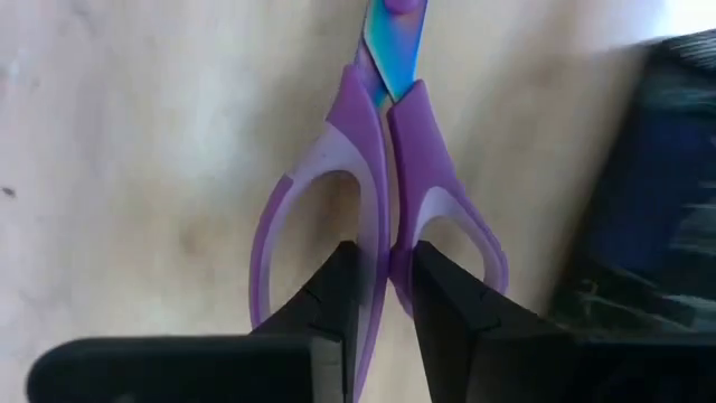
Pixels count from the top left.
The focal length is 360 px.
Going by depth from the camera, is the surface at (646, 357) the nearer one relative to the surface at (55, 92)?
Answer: Yes
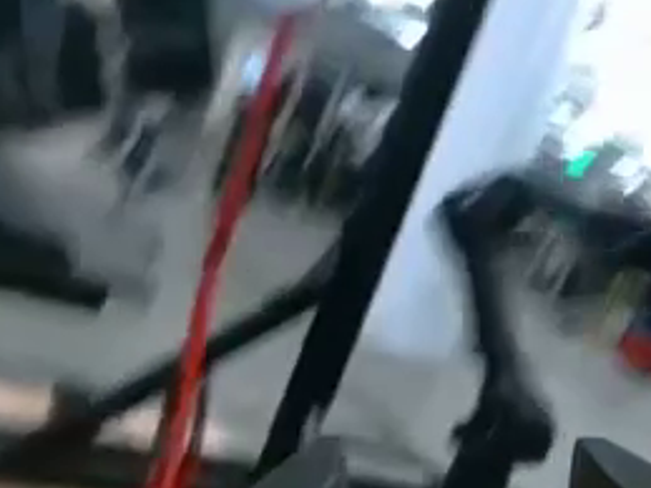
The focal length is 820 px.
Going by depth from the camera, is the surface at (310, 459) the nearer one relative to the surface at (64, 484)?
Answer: Yes
